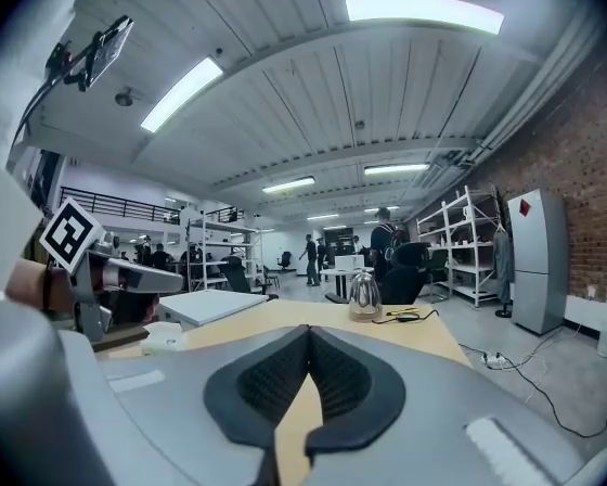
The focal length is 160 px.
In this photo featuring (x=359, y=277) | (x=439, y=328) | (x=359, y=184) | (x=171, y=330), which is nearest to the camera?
(x=171, y=330)

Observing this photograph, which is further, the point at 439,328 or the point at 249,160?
the point at 249,160

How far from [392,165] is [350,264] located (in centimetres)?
187.1

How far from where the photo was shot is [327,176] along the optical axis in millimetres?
3674

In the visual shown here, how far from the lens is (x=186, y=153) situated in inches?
91.13

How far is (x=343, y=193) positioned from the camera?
14.503ft

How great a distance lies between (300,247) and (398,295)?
466.6cm

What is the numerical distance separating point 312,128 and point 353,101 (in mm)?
706

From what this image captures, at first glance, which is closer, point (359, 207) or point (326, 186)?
point (326, 186)

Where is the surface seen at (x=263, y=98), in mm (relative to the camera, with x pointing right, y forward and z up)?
(-479, 1542, 1690)

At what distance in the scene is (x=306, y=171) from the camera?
3.399 metres

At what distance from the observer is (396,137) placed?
7.144 feet

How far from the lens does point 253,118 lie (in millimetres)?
1853

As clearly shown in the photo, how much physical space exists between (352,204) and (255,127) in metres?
3.695

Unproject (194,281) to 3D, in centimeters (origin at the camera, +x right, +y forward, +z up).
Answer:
(-237.7, 318.1, -82.6)

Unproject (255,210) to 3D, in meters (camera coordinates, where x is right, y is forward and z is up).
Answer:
(-1.556, 5.154, 1.031)

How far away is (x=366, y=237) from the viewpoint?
548.0cm

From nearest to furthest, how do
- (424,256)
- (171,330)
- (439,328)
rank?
(171,330), (439,328), (424,256)

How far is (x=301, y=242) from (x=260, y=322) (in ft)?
15.827

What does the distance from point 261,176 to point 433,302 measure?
13.569ft

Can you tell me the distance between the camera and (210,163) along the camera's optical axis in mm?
2759

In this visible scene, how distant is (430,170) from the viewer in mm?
2747

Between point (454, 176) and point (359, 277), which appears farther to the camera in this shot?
point (454, 176)
